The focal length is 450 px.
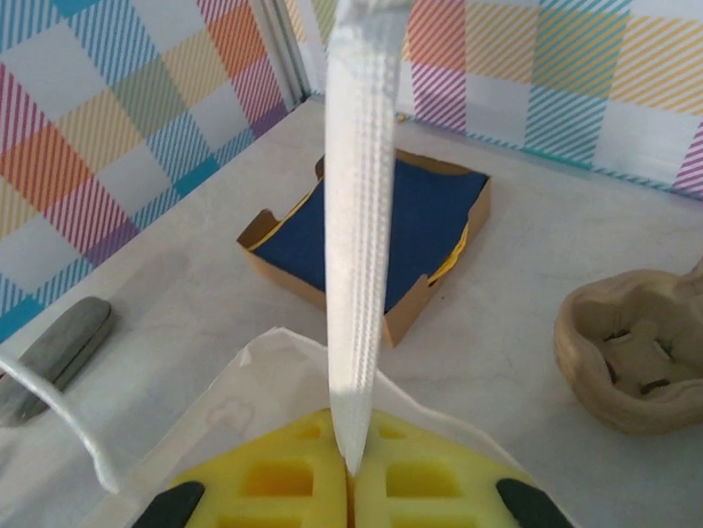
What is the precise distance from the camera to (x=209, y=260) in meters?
0.58

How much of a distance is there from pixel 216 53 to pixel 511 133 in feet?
1.52

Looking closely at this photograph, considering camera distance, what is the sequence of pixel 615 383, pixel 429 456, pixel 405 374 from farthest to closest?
pixel 405 374
pixel 615 383
pixel 429 456

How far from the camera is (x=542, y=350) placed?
409mm

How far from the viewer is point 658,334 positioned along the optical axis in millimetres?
347

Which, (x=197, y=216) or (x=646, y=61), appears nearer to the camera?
(x=646, y=61)

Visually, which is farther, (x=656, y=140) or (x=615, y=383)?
(x=656, y=140)

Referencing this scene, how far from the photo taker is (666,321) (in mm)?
339

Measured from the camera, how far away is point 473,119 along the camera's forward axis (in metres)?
0.63

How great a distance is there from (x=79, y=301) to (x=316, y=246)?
0.978 ft

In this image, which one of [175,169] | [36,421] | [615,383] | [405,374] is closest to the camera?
[615,383]

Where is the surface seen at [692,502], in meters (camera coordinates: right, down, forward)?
(0.238, 0.166, 0.317)

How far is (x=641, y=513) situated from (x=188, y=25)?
29.88 inches

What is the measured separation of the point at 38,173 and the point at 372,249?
67.3cm

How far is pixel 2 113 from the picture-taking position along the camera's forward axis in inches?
20.47

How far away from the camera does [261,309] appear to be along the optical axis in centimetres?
50.7

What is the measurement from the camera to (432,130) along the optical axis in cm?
65.4

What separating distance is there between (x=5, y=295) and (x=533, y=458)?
0.68 metres

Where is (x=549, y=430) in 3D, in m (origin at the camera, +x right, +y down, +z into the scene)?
(0.160, 0.135, 0.364)

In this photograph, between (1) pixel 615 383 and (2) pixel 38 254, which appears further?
(2) pixel 38 254

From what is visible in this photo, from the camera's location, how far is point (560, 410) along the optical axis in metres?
0.37

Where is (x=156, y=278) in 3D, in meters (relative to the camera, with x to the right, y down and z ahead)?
(-0.254, 0.018, 0.576)

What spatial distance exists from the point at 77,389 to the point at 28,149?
31.0cm
